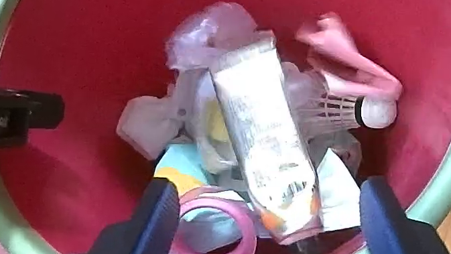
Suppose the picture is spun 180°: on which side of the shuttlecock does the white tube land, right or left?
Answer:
right
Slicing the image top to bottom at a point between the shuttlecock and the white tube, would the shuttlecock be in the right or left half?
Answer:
right
